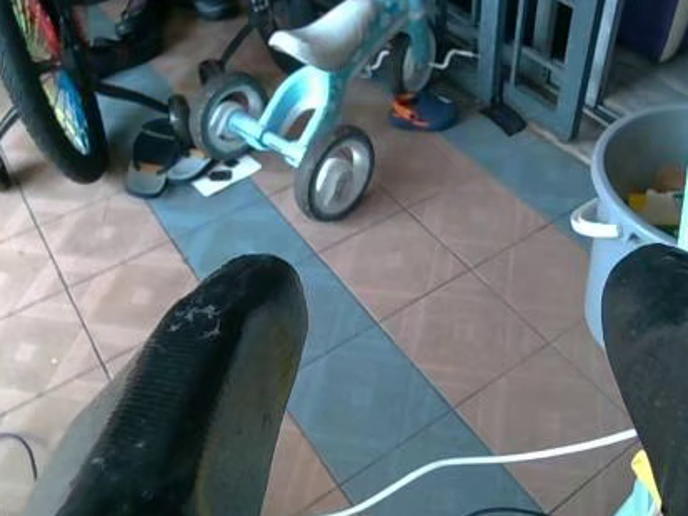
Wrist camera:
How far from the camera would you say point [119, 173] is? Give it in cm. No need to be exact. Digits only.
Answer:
119
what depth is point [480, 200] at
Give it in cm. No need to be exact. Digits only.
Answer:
106
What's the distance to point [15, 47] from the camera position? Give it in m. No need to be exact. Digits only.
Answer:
0.94
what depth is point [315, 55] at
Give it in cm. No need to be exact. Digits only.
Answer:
101
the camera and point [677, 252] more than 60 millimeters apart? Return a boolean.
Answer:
true
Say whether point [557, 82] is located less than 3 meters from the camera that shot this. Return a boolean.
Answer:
true
